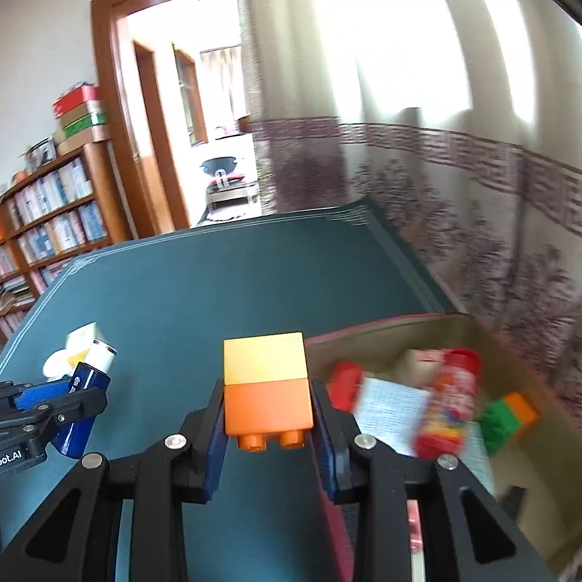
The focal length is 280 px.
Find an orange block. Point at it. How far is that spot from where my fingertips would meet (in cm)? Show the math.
Where the fingertips would meet: at (271, 393), depth ~ 12.9 cm
Orange block: at (260, 411), depth ~ 9.7 cm
Ahead = object depth - fingertip depth = 9.7 - 12.9 = -3.2 cm
Right of the fingertips ~ -0.4 cm
Down from the fingertips ~ -0.2 cm
Distance = sqrt(ahead**2 + right**2 + down**2) = sqrt((-3.2)**2 + (-0.4)**2 + (-0.2)**2) = 3.2 cm
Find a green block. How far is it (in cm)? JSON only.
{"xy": [499, 424], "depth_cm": 14.7}
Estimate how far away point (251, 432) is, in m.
0.094
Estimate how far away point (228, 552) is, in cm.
15.1
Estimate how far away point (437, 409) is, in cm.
15.6
